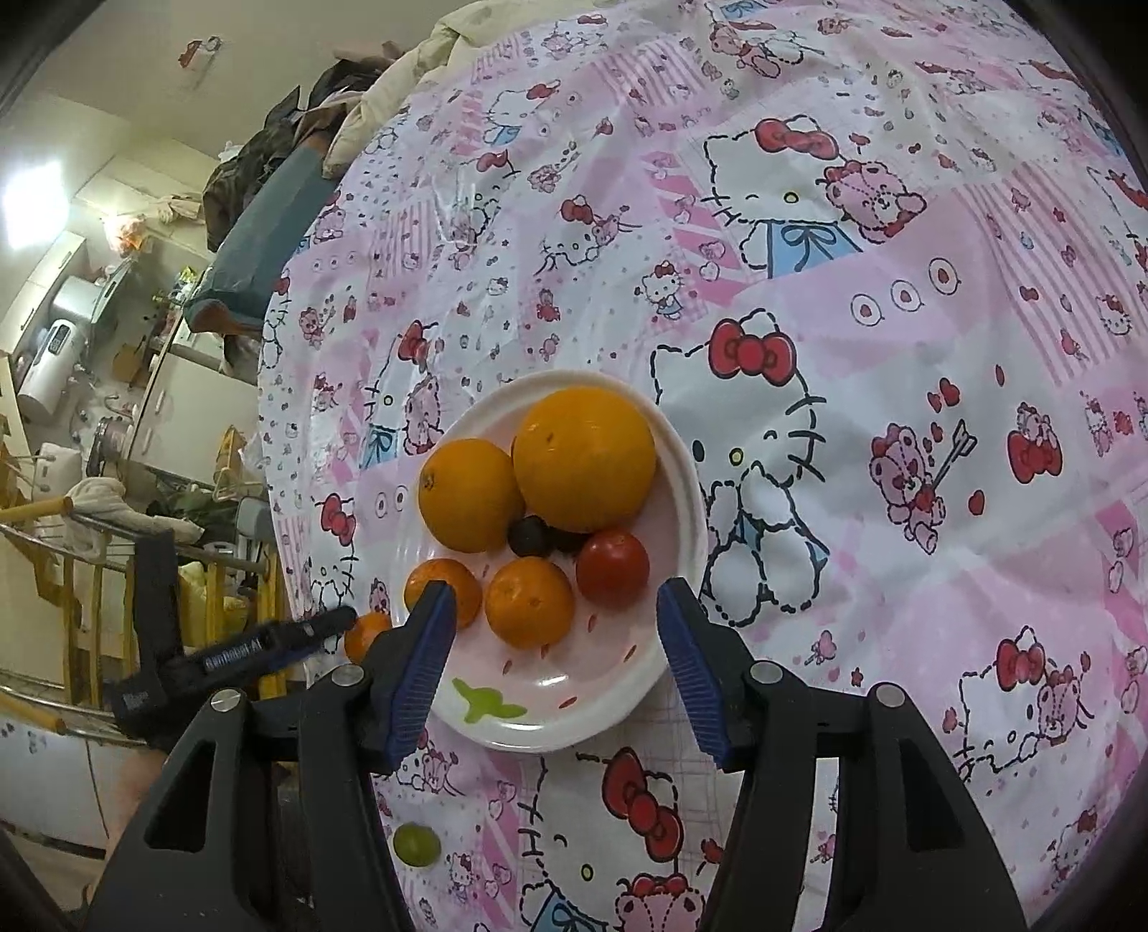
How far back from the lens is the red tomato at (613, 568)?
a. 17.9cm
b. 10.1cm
a. 17.9cm
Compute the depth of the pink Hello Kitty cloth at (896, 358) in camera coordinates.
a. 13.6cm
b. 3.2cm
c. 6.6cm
a. 13.6cm
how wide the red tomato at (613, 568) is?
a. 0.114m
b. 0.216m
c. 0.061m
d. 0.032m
d. 0.032m
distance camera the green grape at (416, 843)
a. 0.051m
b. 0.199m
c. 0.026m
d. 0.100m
b. 0.199m
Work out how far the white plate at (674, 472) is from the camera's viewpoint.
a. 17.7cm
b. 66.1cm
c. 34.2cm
a. 17.7cm
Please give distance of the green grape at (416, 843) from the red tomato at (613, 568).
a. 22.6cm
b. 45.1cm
a. 22.6cm
